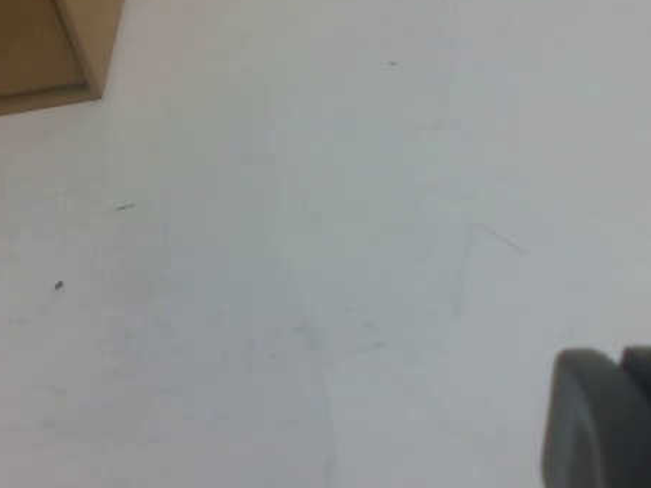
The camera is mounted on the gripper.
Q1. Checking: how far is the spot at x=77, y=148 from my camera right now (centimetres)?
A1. Roughly 40.6 centimetres from the viewpoint.

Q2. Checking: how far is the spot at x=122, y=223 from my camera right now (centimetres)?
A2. Roughly 36.3 centimetres from the viewpoint.

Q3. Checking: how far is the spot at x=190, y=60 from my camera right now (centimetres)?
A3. Roughly 44.9 centimetres from the viewpoint.

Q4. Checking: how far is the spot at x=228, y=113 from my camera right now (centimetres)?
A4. Roughly 41.0 centimetres from the viewpoint.

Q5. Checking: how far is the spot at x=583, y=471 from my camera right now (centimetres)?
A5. Roughly 10.3 centimetres from the viewpoint.

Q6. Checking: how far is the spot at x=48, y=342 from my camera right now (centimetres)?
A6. Roughly 32.0 centimetres from the viewpoint.

